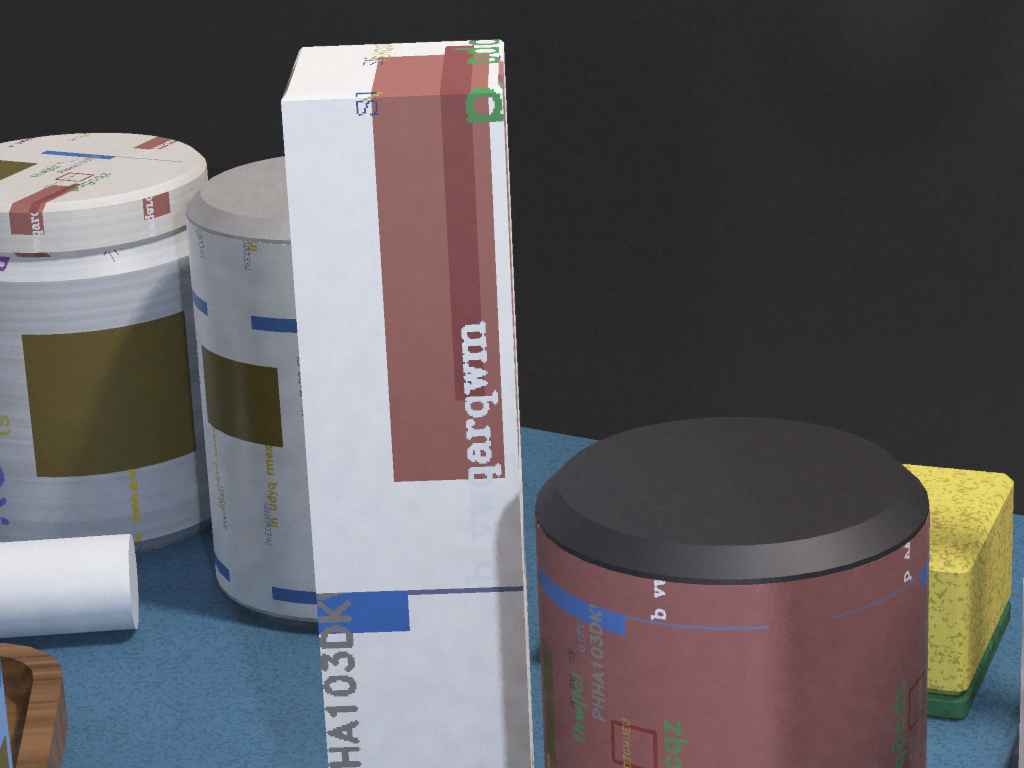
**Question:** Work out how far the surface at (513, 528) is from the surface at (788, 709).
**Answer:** 8.9 cm.

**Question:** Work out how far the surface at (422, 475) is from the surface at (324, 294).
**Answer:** 3.9 cm.

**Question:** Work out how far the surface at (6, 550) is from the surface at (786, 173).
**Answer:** 33.1 cm.

